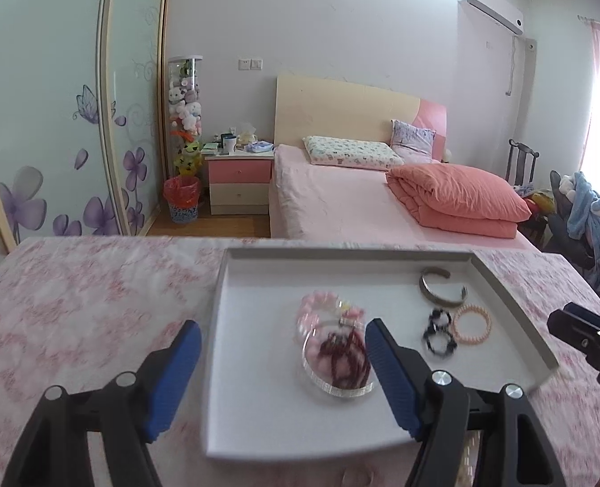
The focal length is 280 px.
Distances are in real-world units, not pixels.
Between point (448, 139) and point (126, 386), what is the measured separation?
9.074 feet

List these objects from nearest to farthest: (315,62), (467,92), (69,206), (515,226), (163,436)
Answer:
(163,436)
(69,206)
(515,226)
(315,62)
(467,92)

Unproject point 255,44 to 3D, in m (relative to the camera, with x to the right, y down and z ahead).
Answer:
(-0.300, -1.477, 1.622)

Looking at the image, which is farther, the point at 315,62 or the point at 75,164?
the point at 315,62

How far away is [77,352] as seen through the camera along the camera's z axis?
17.1 cm

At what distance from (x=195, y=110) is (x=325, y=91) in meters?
0.958

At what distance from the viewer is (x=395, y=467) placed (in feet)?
0.436

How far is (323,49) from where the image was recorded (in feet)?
5.569

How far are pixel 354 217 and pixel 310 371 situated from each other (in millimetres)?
993

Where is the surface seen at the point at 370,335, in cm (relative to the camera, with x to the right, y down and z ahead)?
(3.0, 3.8, 10.8)

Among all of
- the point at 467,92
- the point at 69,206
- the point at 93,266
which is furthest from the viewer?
the point at 467,92

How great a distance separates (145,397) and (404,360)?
0.274ft

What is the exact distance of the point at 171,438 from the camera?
0.447 feet

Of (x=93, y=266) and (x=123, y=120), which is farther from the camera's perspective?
(x=123, y=120)

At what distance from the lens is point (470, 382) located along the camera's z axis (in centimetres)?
19.2

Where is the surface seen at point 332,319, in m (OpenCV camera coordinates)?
(0.030, 0.069, 0.241)

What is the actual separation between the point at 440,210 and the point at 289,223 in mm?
654

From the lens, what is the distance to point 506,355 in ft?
0.706

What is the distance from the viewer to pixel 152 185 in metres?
1.758

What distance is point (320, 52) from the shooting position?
1.709m

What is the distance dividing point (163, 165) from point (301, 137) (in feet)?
3.636

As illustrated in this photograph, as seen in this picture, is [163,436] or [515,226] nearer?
[163,436]

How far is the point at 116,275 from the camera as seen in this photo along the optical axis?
0.267 meters
